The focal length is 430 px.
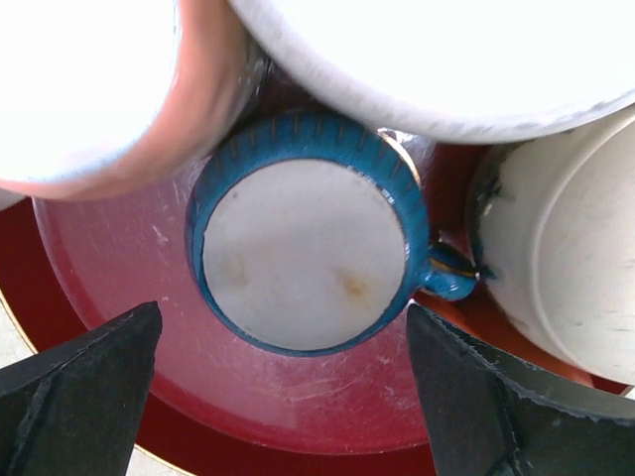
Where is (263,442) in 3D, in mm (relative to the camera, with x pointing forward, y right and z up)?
(231, -30, -112)

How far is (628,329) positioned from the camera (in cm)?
11.1

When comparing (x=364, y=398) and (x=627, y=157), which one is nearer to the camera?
(x=627, y=157)

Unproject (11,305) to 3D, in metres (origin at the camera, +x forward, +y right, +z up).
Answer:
(0.179, -0.132, -0.029)

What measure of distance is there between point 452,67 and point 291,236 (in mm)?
68

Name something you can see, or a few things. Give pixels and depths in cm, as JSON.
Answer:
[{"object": "pink-rimmed vessel", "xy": [28, 89], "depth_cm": 8.6}, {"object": "red tray", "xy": [128, 258], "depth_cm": 19.9}]

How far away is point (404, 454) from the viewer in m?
0.229

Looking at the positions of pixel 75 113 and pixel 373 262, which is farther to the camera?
pixel 373 262

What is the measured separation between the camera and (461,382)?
0.321ft

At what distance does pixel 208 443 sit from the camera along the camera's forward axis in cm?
22.1

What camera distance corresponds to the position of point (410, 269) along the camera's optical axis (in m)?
0.131

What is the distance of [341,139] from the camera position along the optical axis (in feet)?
0.400

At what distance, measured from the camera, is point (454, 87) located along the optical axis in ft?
0.234

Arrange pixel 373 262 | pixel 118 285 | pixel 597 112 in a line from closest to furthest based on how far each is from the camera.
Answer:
pixel 597 112
pixel 373 262
pixel 118 285

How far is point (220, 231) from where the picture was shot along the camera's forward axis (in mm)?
126

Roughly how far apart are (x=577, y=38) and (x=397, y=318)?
0.157 meters

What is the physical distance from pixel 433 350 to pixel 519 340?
0.239ft

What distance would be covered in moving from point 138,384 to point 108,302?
0.097m
